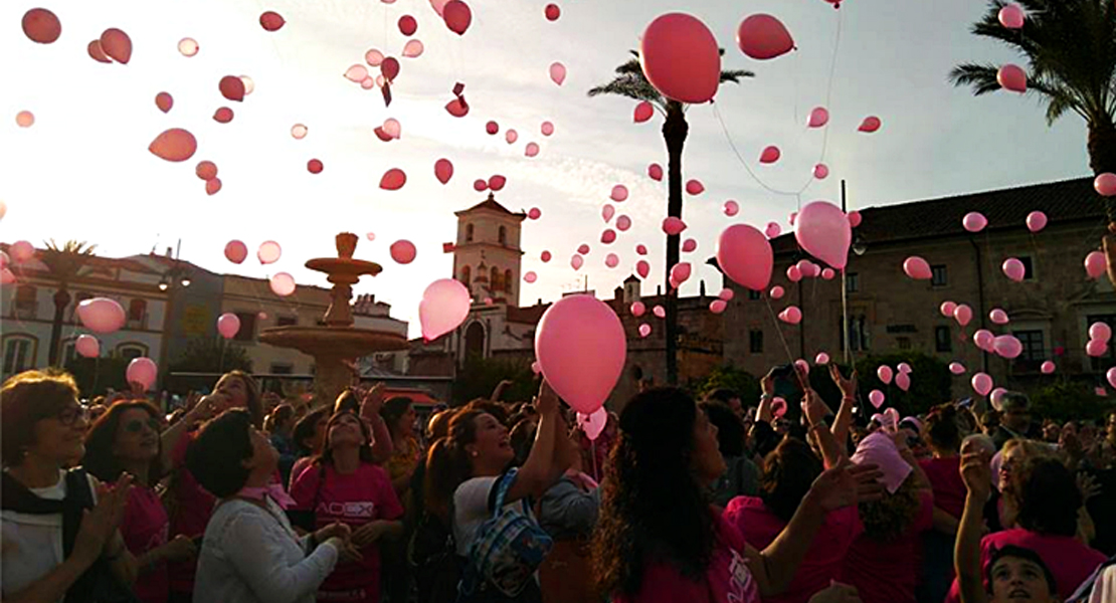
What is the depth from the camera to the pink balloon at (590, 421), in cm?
498.8
